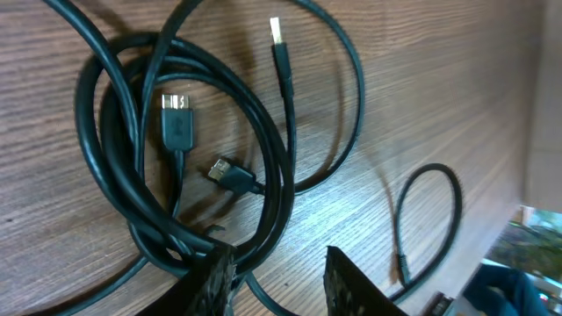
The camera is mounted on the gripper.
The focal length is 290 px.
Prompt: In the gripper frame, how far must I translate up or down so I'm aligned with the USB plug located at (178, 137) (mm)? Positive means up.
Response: 21

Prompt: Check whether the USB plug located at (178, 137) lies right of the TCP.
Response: No

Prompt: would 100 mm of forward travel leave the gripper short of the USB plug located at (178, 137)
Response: No

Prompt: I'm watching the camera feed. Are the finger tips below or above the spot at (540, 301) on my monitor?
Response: Above

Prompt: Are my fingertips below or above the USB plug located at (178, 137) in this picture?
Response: Below

